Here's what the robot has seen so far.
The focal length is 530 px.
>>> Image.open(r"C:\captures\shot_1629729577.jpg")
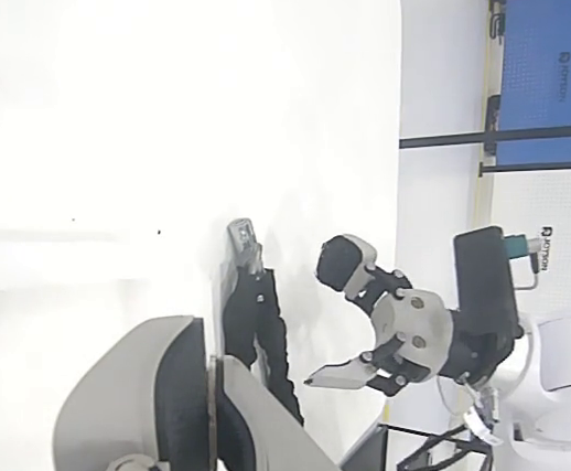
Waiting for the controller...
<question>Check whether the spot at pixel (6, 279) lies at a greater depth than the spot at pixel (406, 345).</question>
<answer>no</answer>
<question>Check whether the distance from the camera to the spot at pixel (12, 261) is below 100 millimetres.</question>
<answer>no</answer>
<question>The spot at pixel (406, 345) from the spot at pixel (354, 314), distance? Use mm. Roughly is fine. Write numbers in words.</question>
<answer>two hundred seventy-two millimetres</answer>
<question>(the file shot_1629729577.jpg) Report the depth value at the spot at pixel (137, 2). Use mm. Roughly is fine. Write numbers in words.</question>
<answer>three hundred forty-two millimetres</answer>
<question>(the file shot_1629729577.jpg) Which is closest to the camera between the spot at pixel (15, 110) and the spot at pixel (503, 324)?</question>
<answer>the spot at pixel (15, 110)</answer>
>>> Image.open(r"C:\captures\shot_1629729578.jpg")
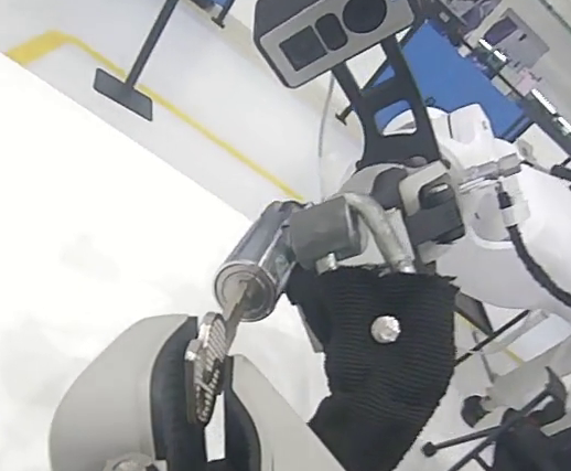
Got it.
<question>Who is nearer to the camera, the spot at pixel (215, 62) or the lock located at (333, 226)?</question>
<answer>the lock located at (333, 226)</answer>
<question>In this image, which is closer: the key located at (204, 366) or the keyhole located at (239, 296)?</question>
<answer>the key</answer>
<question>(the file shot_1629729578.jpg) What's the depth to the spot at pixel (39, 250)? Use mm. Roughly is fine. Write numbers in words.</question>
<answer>three hundred eighty-three millimetres</answer>
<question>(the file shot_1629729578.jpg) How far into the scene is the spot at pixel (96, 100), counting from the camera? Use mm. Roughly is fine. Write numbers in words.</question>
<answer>two thousand four hundred five millimetres</answer>
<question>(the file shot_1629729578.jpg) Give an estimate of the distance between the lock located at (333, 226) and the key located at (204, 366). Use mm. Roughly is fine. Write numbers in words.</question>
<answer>fifty-five millimetres</answer>
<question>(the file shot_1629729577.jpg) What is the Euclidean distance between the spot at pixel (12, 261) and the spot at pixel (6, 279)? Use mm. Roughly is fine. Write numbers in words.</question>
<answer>ten millimetres</answer>
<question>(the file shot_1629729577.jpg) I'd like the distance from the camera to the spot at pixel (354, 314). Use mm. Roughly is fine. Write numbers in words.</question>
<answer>six hundred eighty-nine millimetres</answer>
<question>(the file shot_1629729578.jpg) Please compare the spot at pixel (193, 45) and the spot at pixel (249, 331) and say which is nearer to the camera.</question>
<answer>the spot at pixel (249, 331)</answer>
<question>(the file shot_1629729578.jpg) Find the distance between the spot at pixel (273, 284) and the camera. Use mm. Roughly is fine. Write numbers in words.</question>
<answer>one hundred forty-three millimetres</answer>
